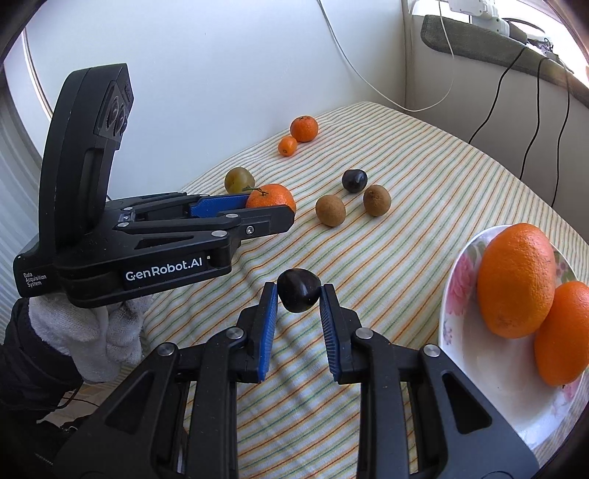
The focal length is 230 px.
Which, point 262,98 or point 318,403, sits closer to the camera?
point 318,403

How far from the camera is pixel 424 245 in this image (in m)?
0.170

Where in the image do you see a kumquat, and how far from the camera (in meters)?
[287, 146], 0.272 meters

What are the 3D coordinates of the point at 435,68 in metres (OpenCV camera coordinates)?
(0.284, -0.337, 0.305)

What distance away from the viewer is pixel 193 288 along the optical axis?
0.590ft

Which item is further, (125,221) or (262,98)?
(262,98)

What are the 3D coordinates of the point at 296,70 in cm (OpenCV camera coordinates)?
(-0.1, -24.2, 27.7)

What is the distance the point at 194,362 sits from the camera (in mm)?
65

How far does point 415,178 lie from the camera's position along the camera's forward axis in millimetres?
219

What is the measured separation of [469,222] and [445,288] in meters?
0.105

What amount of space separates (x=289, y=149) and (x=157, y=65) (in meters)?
0.205

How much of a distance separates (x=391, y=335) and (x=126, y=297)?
0.151 metres

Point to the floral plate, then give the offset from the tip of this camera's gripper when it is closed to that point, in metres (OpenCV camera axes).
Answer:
(457, 295), offset (0.099, 0.002, -0.017)

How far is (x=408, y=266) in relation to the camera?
0.531ft

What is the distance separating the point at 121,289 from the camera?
67 mm

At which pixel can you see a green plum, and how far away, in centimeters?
(238, 179), 22.9 centimeters

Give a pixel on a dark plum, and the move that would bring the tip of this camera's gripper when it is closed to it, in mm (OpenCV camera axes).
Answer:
(298,290), offset (0, -7, -15)

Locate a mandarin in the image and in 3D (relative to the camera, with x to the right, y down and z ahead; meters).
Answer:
[304, 128], at (0.010, -0.139, 0.280)

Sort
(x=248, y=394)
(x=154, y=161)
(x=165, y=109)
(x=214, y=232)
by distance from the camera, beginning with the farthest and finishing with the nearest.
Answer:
(x=154, y=161)
(x=165, y=109)
(x=248, y=394)
(x=214, y=232)

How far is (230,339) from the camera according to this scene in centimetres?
7.5

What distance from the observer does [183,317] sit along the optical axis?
6.45 inches

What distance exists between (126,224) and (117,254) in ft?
0.116
